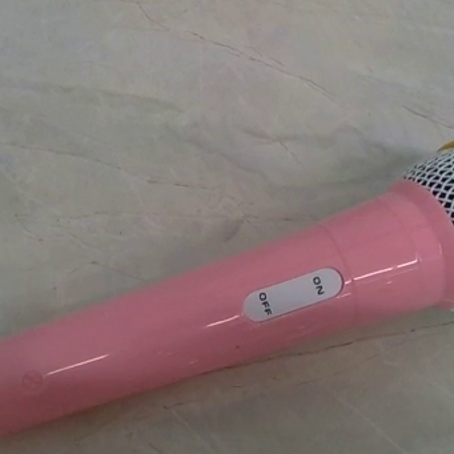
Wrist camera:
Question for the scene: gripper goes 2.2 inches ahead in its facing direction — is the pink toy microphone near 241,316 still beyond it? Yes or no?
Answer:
no
